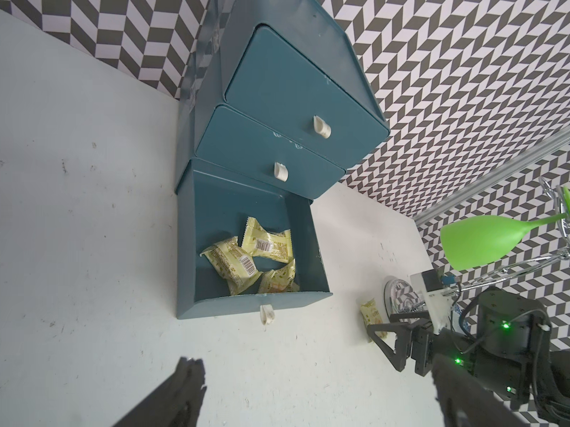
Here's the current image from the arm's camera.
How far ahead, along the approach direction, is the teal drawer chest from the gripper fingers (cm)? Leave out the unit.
21
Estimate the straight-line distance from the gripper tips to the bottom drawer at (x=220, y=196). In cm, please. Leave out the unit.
32
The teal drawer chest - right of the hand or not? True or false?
false
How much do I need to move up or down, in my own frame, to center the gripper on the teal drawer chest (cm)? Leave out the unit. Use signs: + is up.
7
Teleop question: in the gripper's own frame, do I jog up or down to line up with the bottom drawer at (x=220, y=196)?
down
